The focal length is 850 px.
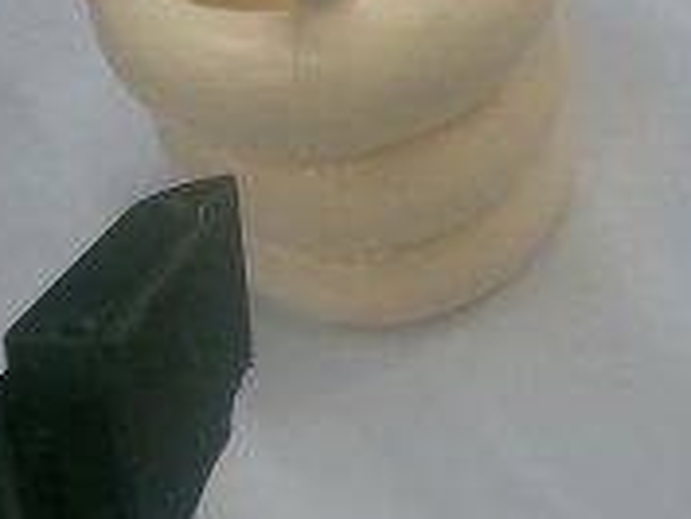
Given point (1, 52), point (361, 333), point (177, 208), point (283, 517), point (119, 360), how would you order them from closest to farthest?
point (119, 360) → point (177, 208) → point (283, 517) → point (361, 333) → point (1, 52)

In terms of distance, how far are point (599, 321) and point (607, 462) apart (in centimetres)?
3.8

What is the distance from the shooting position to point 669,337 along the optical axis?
0.208 metres

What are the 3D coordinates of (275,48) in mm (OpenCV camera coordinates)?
(-12, -39, 159)

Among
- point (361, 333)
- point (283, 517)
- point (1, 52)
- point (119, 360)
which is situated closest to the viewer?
point (119, 360)

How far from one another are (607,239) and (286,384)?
95 mm

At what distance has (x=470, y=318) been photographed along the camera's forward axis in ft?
0.737

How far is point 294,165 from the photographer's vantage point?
17.8cm

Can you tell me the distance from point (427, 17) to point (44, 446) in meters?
0.109

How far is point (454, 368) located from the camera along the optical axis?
217mm

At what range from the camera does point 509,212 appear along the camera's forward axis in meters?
0.205

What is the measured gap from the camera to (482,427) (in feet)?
0.678

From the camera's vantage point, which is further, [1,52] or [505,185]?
[1,52]

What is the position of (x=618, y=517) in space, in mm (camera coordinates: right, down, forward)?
(62, 58, 186)

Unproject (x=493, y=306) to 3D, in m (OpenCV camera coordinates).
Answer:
(0.040, 0.013, 0.225)

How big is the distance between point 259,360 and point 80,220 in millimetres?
85

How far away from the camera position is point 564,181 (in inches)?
8.97

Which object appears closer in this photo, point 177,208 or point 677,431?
point 177,208

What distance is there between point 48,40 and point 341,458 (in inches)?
8.58

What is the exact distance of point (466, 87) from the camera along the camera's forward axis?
16.4cm

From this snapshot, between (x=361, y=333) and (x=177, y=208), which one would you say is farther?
(x=361, y=333)

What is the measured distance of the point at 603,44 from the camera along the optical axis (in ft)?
0.896
